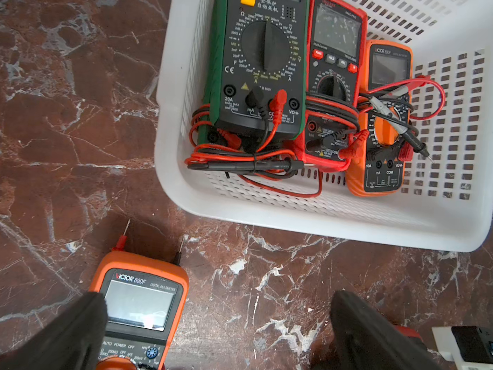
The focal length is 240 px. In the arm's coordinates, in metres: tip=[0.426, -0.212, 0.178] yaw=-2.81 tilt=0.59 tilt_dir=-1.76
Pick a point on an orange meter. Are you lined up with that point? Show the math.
Orange meter: at (143, 285)
Spot straight below the gripper: (168, 226)
Error right in the image ≈ -0.027 m
Error up in the image ≈ -0.038 m
Image right, in the arm's axes = (cos(yaw), sin(yaw)) = (cos(-2.81), sin(-2.81)) = (-0.946, -0.326)
Image up, in the arm's axes = (-sin(yaw), cos(yaw)) = (0.326, -0.946)
Move = error right × image right + error up × image up = -0.027 × (-0.946, -0.326) + (-0.038) × (0.326, -0.946) = (0.013, 0.045) m
Target = tip + move = (0.426, -0.212) + (0.013, 0.045) = (0.439, -0.167) m
Length of the move = √(0.013² + 0.045²) = 0.047 m
Lined up (within 0.02 m)? 0.047 ≥ 0.02, so no
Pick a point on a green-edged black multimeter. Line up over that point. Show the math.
Green-edged black multimeter: at (260, 11)
Spot straight below the gripper: (168, 226)
Error right in the image ≈ 0.069 m
Error up in the image ≈ 0.184 m
Image right, in the arm's axes = (cos(yaw), sin(yaw)) = (cos(-2.81), sin(-2.81)) = (-0.946, -0.326)
Image up, in the arm's axes = (-sin(yaw), cos(yaw)) = (0.326, -0.946)
Move = error right × image right + error up × image up = 0.069 × (-0.946, -0.326) + 0.184 × (0.326, -0.946) = (-0.005, -0.197) m
Target = tip + move = (0.426, -0.212) + (-0.005, -0.197) = (0.421, -0.409) m
Length of the move = √((-0.005)² + (-0.197)²) = 0.197 m
Lined up before moving (within 0.02 m)? 0.197 ≥ 0.02, so no
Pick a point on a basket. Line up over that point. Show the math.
Basket: at (432, 7)
Spot straight below the gripper: (168, 226)
Error right in the image ≈ 0.279 m
Error up in the image ≈ 0.227 m
Image right, in the arm's axes = (cos(yaw), sin(yaw)) = (cos(-2.81), sin(-2.81)) = (-0.946, -0.326)
Image up, in the arm's axes = (-sin(yaw), cos(yaw)) = (0.326, -0.946)
Move = error right × image right + error up × image up = 0.279 × (-0.946, -0.326) + 0.227 × (0.326, -0.946) = (-0.190, -0.306) m
Target = tip + move = (0.426, -0.212) + (-0.190, -0.306) = (0.236, -0.518) m
Length of the move = √((-0.190)² + (-0.306)²) = 0.360 m
Lined up before moving (within 0.02 m)? 0.360 ≥ 0.02, so no
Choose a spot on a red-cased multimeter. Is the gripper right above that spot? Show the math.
Red-cased multimeter: at (337, 23)
Spot straight below the gripper: (168, 226)
Error right in the image ≈ 0.168 m
Error up in the image ≈ 0.201 m
Image right, in the arm's axes = (cos(yaw), sin(yaw)) = (cos(-2.81), sin(-2.81)) = (-0.946, -0.326)
Image up, in the arm's axes = (-sin(yaw), cos(yaw)) = (0.326, -0.946)
Move = error right × image right + error up × image up = 0.168 × (-0.946, -0.326) + 0.201 × (0.326, -0.946) = (-0.093, -0.245) m
Target = tip + move = (0.426, -0.212) + (-0.093, -0.245) = (0.333, -0.457) m
Length of the move = √((-0.093)² + (-0.245)²) = 0.262 m
Lined up (within 0.02 m)? 0.262 ≥ 0.02, so no
